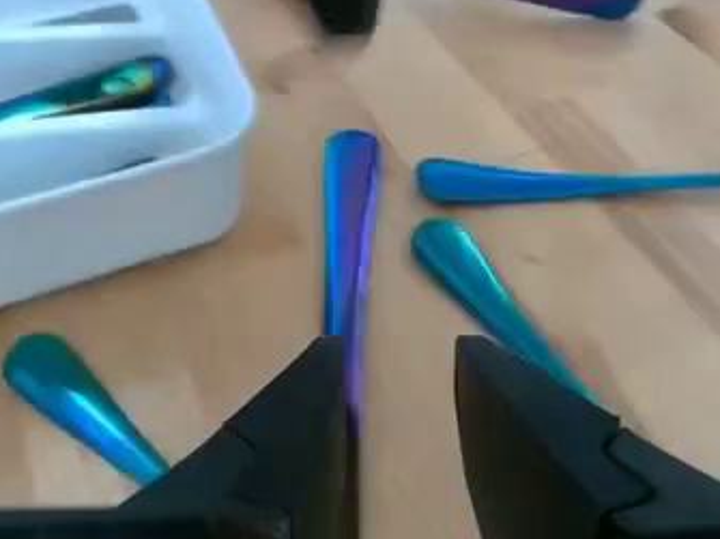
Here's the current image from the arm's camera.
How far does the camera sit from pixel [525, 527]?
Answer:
7.9 cm
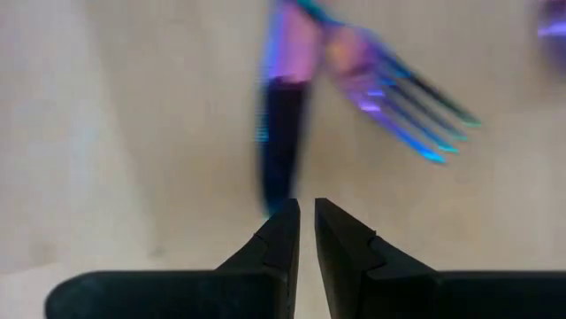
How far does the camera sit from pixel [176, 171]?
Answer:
12.8 cm
